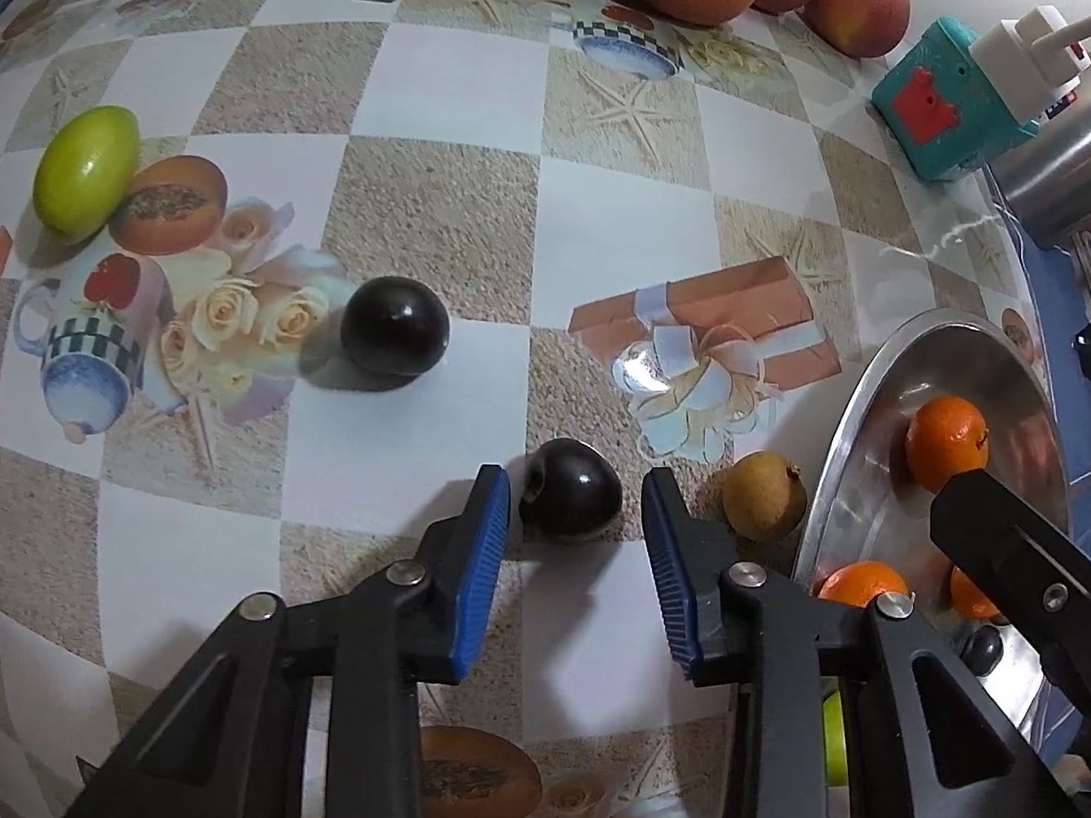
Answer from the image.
Q1. If the small brown fruit at 764,495 should be pushed away from the dark plum, do the fingers go on its right or left side in the camera image?
A1. Left.

Q2. If a cloth were dragged sideways across the view toward the left, which would be the final one it met, the dark plum or the small brown fruit at 764,495?
A2. The dark plum.

Q3. Starting at the middle of the photo, does the path to the steel bowl at 839,450 head towards or away from the left border?
A3. Away from.

